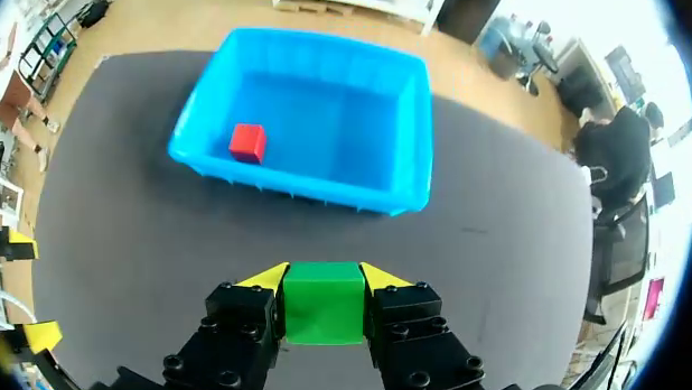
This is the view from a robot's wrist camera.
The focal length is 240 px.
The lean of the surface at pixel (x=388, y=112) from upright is 87 degrees.
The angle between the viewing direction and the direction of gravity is 16 degrees.
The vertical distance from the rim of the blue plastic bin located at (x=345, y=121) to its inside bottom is 71 millimeters.
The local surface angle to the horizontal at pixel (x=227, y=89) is 87 degrees.
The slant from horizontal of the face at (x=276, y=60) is 85 degrees.
